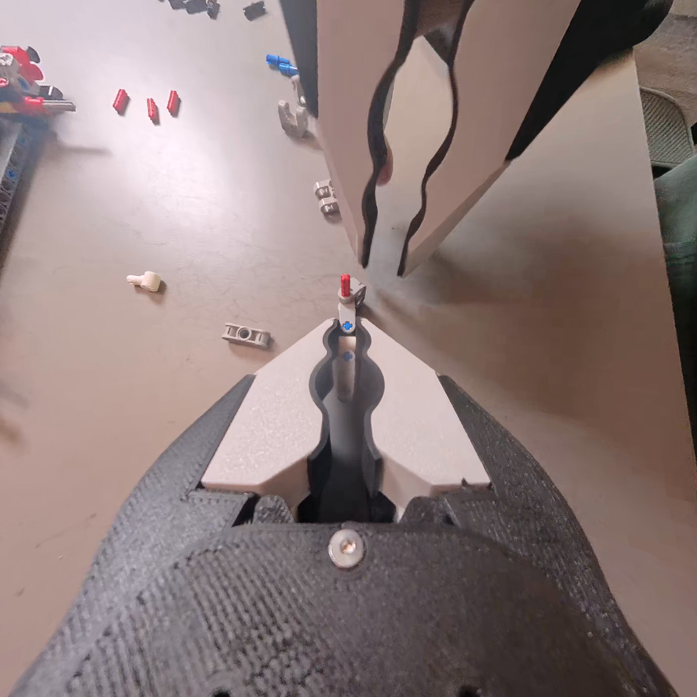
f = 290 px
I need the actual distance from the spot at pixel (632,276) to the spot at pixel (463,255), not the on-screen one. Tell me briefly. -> 98 mm
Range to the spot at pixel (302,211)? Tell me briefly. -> It's roughly 174 mm from the lens.
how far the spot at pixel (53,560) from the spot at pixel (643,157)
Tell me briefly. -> I'd say 389 mm.
